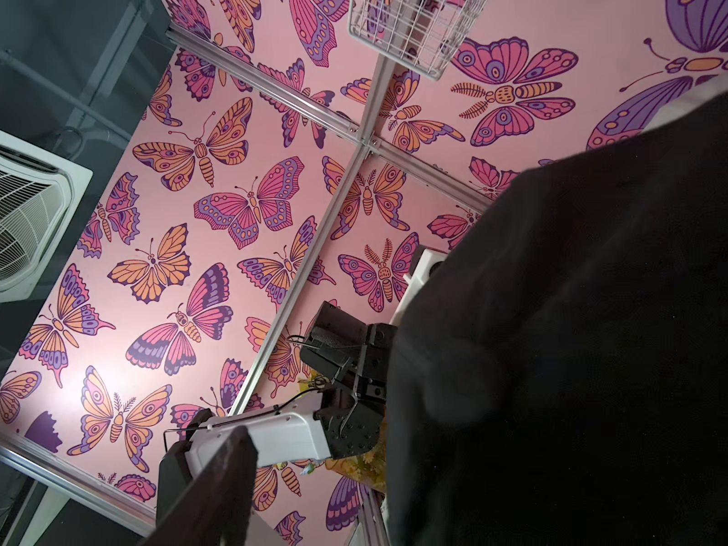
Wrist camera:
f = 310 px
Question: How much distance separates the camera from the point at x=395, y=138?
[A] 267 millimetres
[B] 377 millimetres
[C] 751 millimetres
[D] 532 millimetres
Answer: C

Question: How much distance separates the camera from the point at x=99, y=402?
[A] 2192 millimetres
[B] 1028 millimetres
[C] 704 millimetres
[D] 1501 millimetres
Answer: C

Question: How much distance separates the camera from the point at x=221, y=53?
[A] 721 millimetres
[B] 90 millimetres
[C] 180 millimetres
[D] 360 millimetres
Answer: A

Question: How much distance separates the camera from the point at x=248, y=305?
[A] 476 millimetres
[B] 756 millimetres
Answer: B

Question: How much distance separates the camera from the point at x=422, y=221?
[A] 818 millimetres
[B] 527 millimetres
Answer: A

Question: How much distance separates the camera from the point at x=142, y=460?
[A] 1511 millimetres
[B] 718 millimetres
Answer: B

